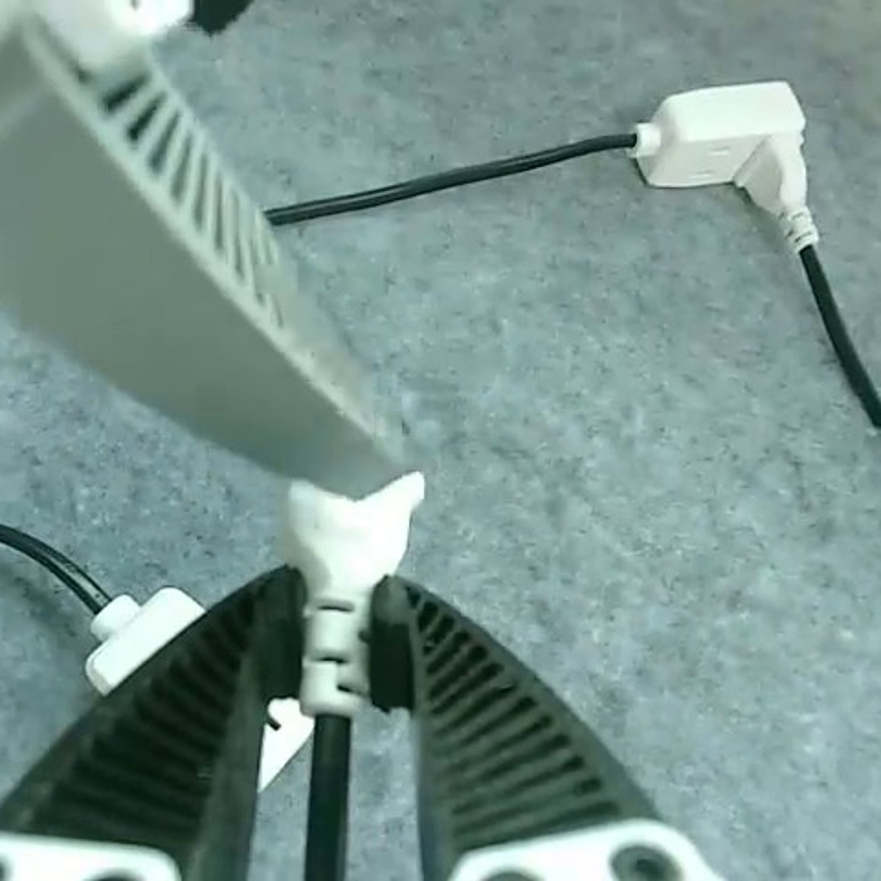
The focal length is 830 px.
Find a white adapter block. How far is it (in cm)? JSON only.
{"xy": [705, 133], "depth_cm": 26.7}
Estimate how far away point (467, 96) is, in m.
0.294
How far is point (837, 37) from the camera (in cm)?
33.5
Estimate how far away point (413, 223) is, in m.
0.267
